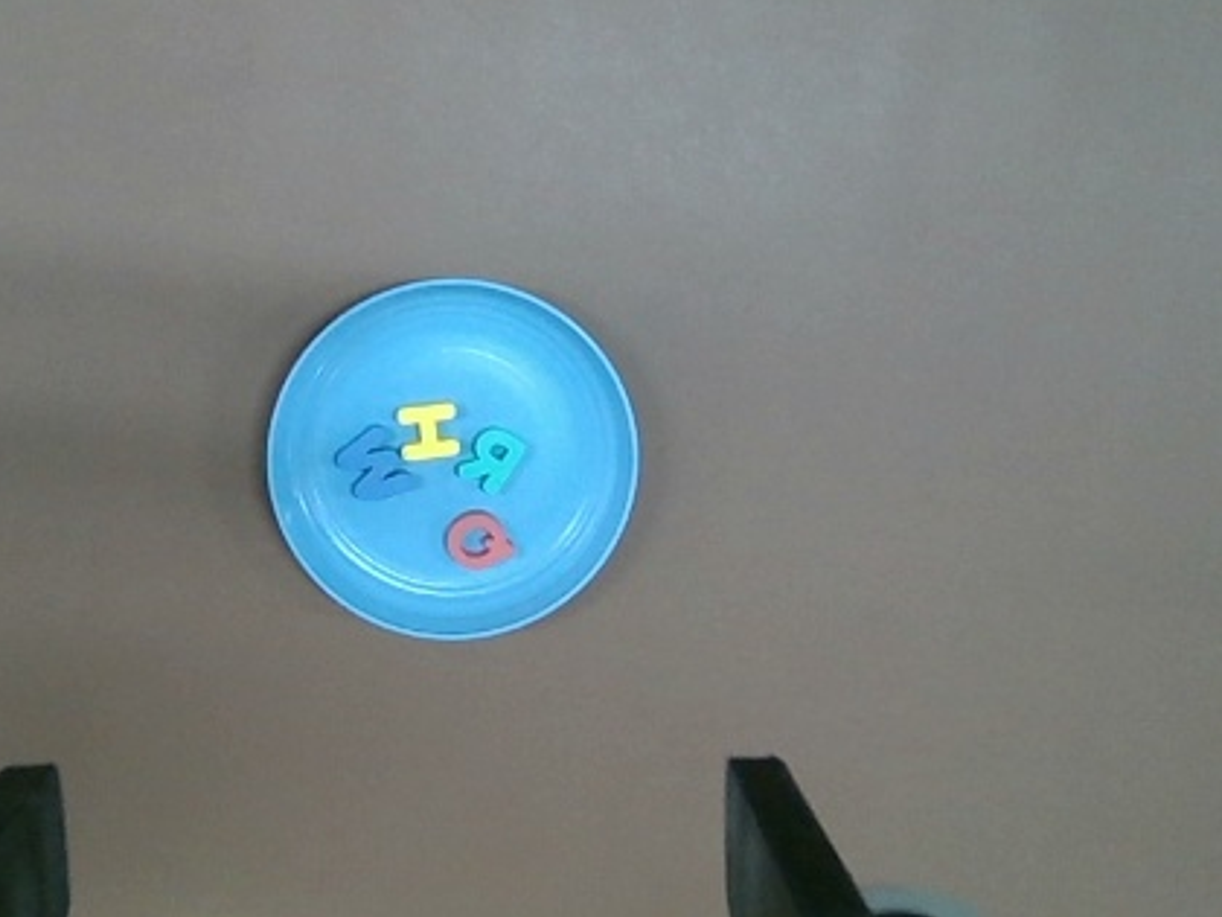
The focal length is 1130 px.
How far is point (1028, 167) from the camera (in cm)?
60.1
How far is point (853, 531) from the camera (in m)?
0.633
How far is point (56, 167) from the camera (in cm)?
59.1
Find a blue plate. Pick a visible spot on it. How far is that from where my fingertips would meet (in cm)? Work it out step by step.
Where the fingertips would meet: at (397, 775), depth ~ 16.4 cm
Blue plate: at (455, 441), depth ~ 61.0 cm
Forward = object depth - fingertip depth = 61.0 - 16.4 = 44.6 cm
Right of the fingertips ~ 0.2 cm
Down from the fingertips ~ -1.9 cm
Distance = sqrt(forward**2 + right**2 + down**2) = sqrt(44.6**2 + 0.2**2 + (-1.9)**2) = 44.6 cm
